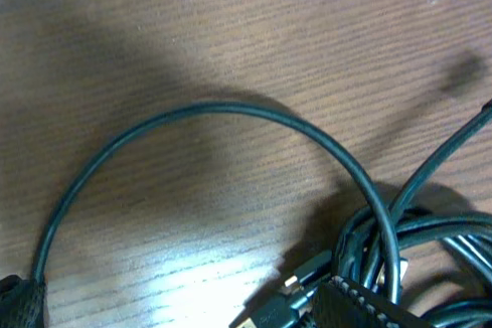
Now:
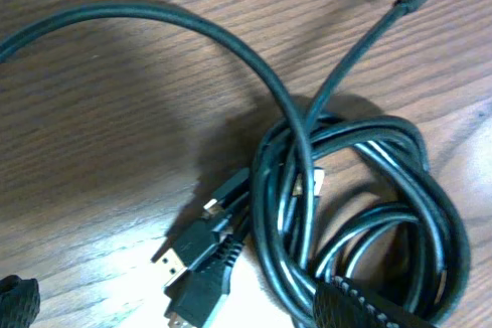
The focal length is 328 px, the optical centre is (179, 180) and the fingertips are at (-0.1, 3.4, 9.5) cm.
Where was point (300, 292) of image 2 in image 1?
out of view
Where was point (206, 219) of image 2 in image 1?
[286, 295]
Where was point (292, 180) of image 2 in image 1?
[376, 269]
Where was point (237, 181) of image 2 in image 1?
[319, 262]
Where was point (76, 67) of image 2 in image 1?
[180, 149]
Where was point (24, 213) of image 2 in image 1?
[124, 272]
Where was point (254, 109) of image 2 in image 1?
[336, 192]
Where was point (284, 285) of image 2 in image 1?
out of view
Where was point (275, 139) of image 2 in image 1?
[359, 228]
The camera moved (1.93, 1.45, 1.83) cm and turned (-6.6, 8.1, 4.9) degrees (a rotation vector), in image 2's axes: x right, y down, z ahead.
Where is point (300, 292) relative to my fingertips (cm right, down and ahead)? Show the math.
Match in image 1: out of view, so can't triangulate
Depth ≈ 13.1 cm
Right of the camera = (x − centre x) × depth ÷ focal length = (300 − 179) × 13.1 ÷ 328 = 4.8 cm
Down from the camera = (y − centre y) × depth ÷ focal length = (292 − 180) × 13.1 ÷ 328 = 4.5 cm
From the fingertips = (right, down, depth) − fingertips = (4.8, 4.5, 13.1) − (-0.1, 3.4, 9.5) = (4.9, 1.1, 3.6) cm
Between the fingers? no
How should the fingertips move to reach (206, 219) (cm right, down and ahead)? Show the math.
Match in image 1: (286, 295)
Lens distortion: small
Without the rotation = (286, 295) rotated by (6.6, -8.1, -4.9) degrees = (241, 244)
Parallax in x = 241 − 206 = 35 px
Pixels from centre = 241 − 179 = 62 px
Depth = (focal length × move right − pixels from centre × move ahead) ÷ parallax = (328 × 1.93 − 62 × 1.83) ÷ 35 = (633.04 − 113.46) ÷ 35 = 519.58 ÷ 35 = 14.8 cm
Right of the camera = (x − centre x) × depth ÷ focal length = (206 − 179) × 14.8 ÷ 328 = 1.2 cm
Down from the camera = (y − centre y) × depth ÷ focal length = (219 − 180) × 14.8 ÷ 328 = 1.8 cm
From the fingertips = (right, down, depth) − fingertips = (1.2, 1.8, 14.8) − (-0.1, 3.4, 9.5) = (1.3, -1.6, 5.3) cm
Between the fingers? no
